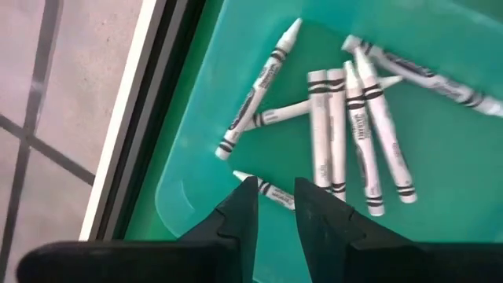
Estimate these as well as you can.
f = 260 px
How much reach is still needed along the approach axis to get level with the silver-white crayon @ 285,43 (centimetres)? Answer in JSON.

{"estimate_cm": 5.6}

